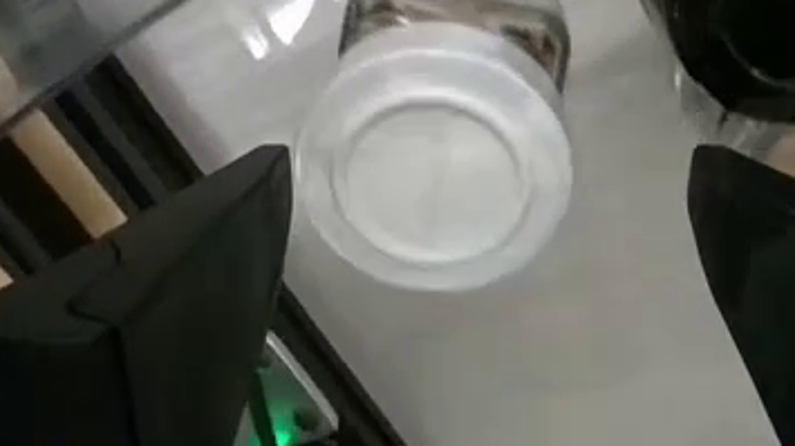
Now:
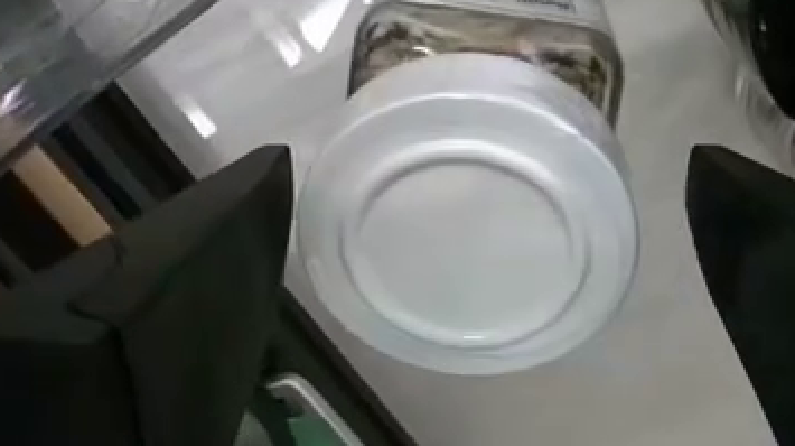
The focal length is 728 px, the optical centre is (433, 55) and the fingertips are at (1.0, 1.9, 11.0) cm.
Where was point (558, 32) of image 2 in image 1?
[518, 12]
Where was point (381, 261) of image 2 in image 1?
[366, 190]
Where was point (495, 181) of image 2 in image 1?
[460, 121]
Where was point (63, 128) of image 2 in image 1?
[65, 96]
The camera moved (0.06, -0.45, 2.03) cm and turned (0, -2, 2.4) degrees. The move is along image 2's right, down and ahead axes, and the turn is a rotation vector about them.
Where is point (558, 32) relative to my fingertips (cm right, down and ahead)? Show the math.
Match in image 1: (518, 12)
Lens distortion: small
Corrected for the turn = (518, 12) rotated by (0, 2, -2.4) degrees = (542, 8)
Disparity in y = 8 − 32 = -24 px
Pixels from centre = 8 − 55 = -47 px
Depth = (focal length × move down − pixels from centre × move ahead) ÷ disparity = (728 × (-0.45) − (-47) × 2.03) ÷ (-24) = (-327.6 − (-95.41)) ÷ (-24) = -232.19 ÷ (-24) = 9.7 cm
Right of the camera = (x − centre x) × depth ÷ focal length = (558 − 433) × 9.7 ÷ 728 = 1.7 cm
Down from the camera = (y − centre y) × depth ÷ focal length = (32 − 55) × 9.7 ÷ 728 = -0.3 cm
Offset = (right, down, depth) − fingertips = (1.7, -0.3, 9.7) − (1.0, 1.9, 11.0) = (0.7, -2.2, -1.3) cm
Between the fingers? no
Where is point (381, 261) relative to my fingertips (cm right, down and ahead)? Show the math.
Match in image 1: (366, 190)
Lens distortion: small
Corrected for the turn = (366, 190) rotated by (0, 2, -2.4) degrees = (397, 192)
Disparity in y = 192 − 261 = -69 px
Pixels from centre = 192 − 55 = 137 px
Depth = (focal length × move down − pixels from centre × move ahead) ÷ disparity = (728 × (-0.45) − 137 × 2.03) ÷ (-69) = (-327.6 − 278.11) ÷ (-69) = -605.71 ÷ (-69) = 8.8 cm
Right of the camera = (x − centre x) × depth ÷ focal length = (381 − 433) × 8.8 ÷ 728 = -0.6 cm
Down from the camera = (y − centre y) × depth ÷ focal length = (261 − 55) × 8.8 ÷ 728 = 2.5 cm
Offset = (right, down, depth) − fingertips = (-0.6, 2.5, 8.8) − (1.0, 1.9, 11.0) = (-1.6, 0.6, -2.2) cm
Between the fingers? yes
